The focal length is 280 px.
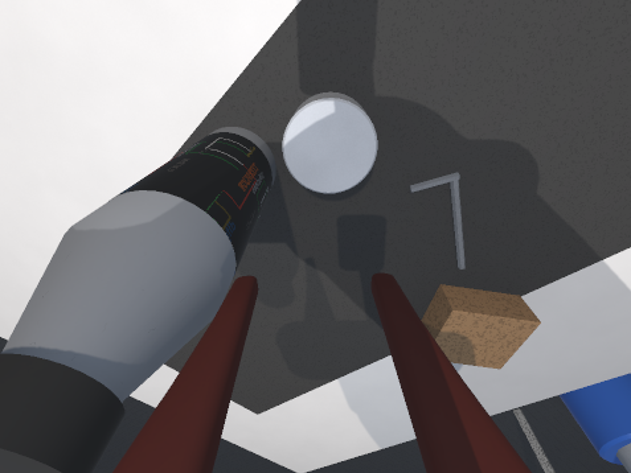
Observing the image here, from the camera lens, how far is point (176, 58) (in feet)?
0.49

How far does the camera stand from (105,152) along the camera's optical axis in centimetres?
17.9

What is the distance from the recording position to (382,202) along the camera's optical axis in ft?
0.62

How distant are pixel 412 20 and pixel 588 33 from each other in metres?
0.09

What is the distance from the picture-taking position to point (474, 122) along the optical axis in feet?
0.53

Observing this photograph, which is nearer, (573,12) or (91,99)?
(573,12)

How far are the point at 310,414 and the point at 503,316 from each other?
262 mm

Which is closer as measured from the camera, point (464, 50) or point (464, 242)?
point (464, 50)

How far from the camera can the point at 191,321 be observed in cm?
7.8

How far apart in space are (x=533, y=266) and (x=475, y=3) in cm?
17.9

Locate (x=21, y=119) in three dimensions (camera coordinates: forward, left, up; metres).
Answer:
(0.169, 0.181, 0.072)

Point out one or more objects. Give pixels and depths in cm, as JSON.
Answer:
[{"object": "box", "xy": [479, 325], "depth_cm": 21.1}, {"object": "cylinder", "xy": [330, 143], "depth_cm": 14.3}, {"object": "bottle", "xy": [115, 312], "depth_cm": 6.2}, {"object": "hex key", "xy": [455, 209], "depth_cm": 18.6}]

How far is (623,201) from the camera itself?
7.23 inches

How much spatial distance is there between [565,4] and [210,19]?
169 millimetres

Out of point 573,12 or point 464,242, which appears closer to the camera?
point 573,12

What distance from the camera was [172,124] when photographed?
0.550 feet

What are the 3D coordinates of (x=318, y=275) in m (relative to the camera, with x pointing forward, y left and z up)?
(0.228, -0.002, -0.032)

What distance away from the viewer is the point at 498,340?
0.22 meters
